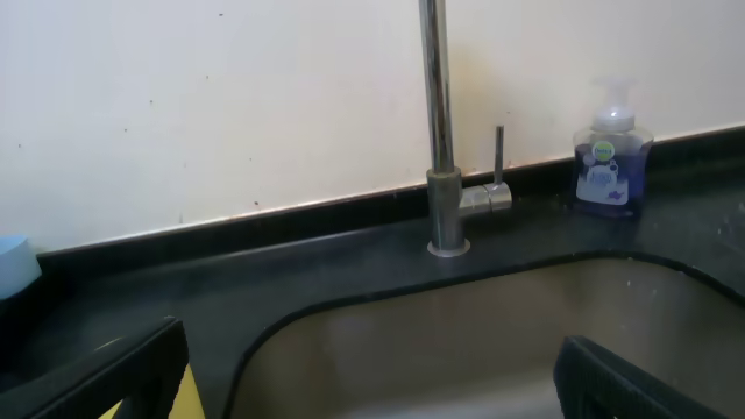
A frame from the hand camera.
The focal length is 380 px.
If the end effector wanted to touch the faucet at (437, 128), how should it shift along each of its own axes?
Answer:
right 64 millimeters, down 36 millimeters, forward 328 millimeters
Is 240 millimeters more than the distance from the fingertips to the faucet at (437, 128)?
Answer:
no
